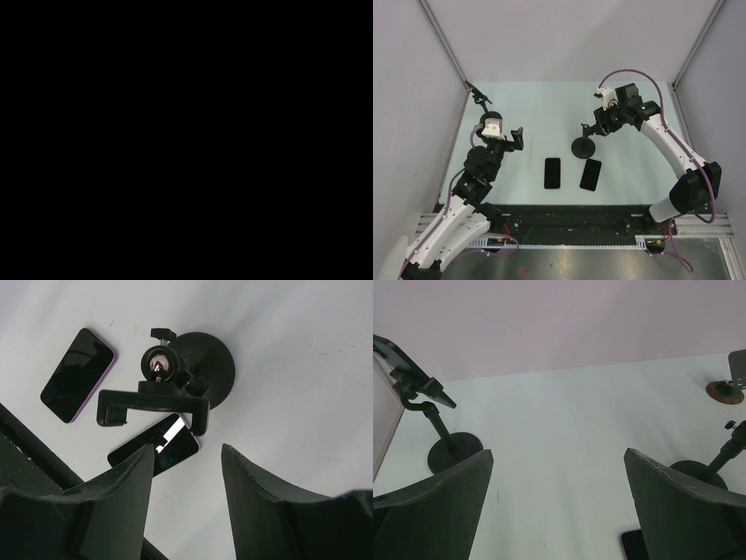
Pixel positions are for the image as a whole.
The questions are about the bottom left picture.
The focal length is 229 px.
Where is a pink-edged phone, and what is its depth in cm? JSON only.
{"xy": [77, 375], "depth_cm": 35.5}
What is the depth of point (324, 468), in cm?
32.0
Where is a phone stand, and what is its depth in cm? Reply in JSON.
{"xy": [201, 367], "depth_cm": 31.8}
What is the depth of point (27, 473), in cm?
40.7
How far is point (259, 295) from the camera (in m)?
0.30
